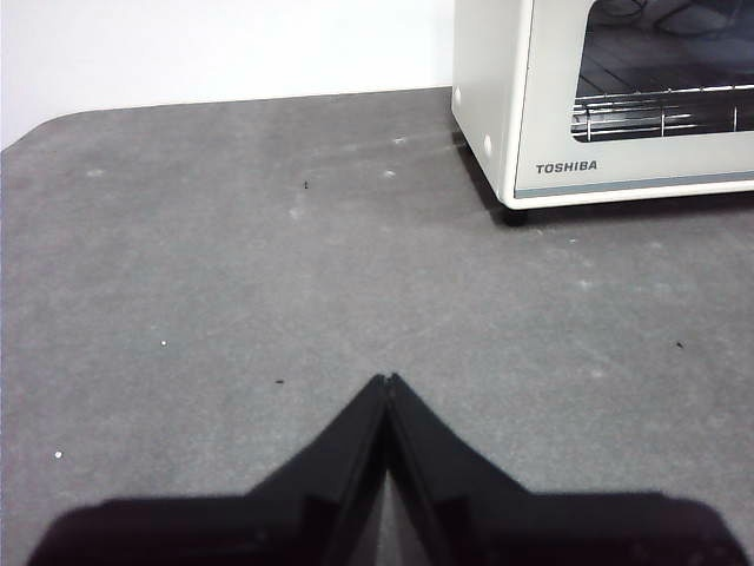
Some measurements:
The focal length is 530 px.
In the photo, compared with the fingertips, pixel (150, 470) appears lower.
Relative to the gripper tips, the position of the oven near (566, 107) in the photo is higher.
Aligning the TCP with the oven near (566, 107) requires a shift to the right.
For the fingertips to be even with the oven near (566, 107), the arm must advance 24.4 cm.
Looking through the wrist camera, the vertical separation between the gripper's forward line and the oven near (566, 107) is 5.7 cm up.
